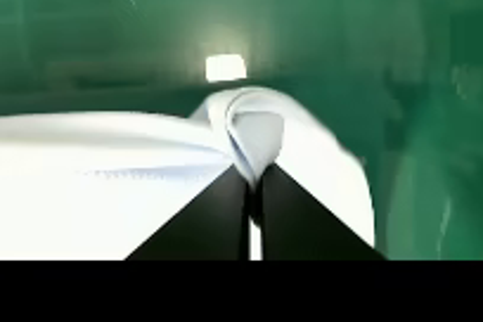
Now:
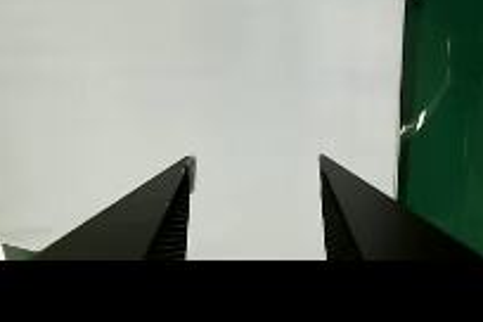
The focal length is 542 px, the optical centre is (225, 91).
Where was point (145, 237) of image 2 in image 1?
on the gripper
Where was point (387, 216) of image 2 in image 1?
on the gripper
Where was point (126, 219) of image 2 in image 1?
on the gripper
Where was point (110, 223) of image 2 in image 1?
on the gripper
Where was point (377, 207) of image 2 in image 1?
on the gripper
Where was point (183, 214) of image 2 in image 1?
on the gripper
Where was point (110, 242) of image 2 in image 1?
on the gripper
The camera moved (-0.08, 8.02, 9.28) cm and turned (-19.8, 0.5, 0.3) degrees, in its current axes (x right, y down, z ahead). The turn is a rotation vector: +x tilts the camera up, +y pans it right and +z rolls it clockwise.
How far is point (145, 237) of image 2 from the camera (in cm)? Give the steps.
In image 1: it moves with the camera, so can't triangulate
Depth by eye: about 12.4 cm
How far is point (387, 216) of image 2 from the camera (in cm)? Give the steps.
In image 1: it moves with the camera, so can't triangulate
Depth by eye: about 12.3 cm
